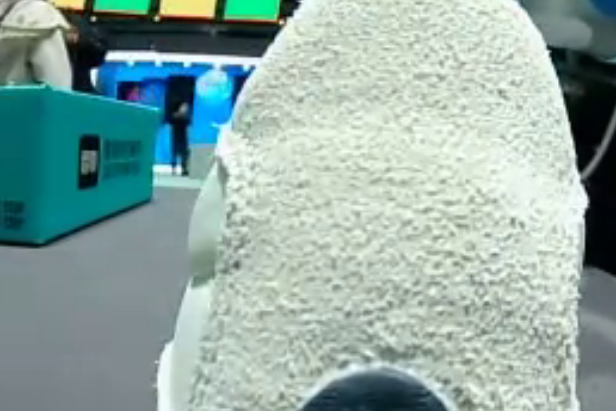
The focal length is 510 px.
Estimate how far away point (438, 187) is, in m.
0.065
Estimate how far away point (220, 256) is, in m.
0.068
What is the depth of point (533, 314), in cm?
6.6
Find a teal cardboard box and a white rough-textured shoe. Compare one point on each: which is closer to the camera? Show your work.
Teal cardboard box: pixel (27, 163), depth ≈ 35.9 cm
White rough-textured shoe: pixel (387, 213), depth ≈ 6.5 cm
Compare the depths: 6.5 < 35.9
Closer: white rough-textured shoe
